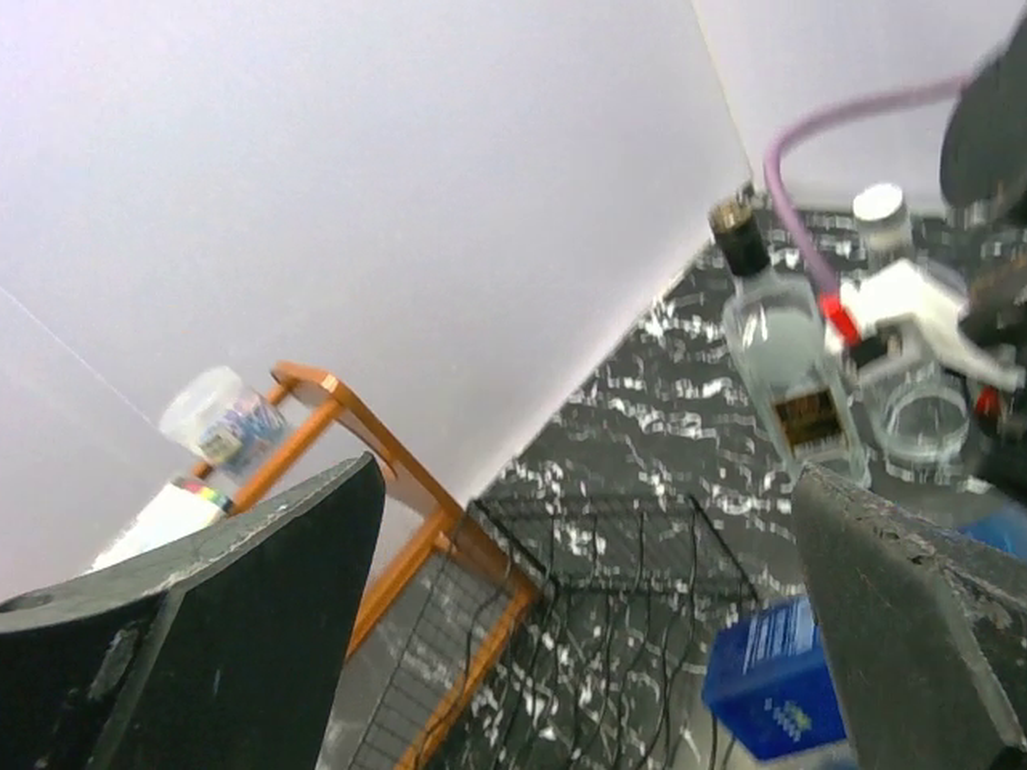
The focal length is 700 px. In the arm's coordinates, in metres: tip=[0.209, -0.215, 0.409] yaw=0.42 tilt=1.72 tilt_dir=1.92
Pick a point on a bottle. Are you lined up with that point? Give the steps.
Bottle: pixel (787, 364)
Spot straight below the gripper: below the image
Error right in the image: about 0.042 m
Error up in the image: about 0.285 m
Image right, in the arm's axes = (cos(yaw), sin(yaw)) = (cos(0.42), sin(0.42)) = (0.913, 0.408)
Image up, in the arm's axes = (-sin(yaw), cos(yaw)) = (-0.408, 0.913)
Move = error right * image right + error up * image up = 0.042 * (0.913, 0.408) + 0.285 * (-0.408, 0.913) = (-0.078, 0.277) m
Goal = tip + move = (0.209, -0.215) + (-0.078, 0.277) = (0.131, 0.062) m
Length of the move = sqrt((-0.078)^2 + 0.277^2) = 0.288 m
Lined up (within 0.02 m)? 0.288 >= 0.02, so no
